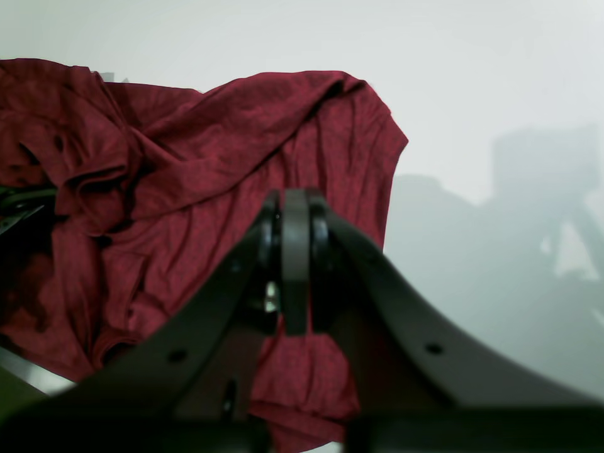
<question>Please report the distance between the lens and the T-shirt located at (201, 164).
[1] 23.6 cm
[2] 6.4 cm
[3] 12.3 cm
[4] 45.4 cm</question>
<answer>[1]</answer>
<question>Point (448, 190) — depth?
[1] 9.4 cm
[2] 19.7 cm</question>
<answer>[2]</answer>
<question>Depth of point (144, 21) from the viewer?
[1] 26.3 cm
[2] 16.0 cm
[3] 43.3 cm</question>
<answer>[1]</answer>
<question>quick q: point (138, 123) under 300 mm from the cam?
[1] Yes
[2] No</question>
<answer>[1]</answer>
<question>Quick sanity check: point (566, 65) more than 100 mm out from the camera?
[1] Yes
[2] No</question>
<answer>[1]</answer>
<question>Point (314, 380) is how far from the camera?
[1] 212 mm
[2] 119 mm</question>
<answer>[1]</answer>
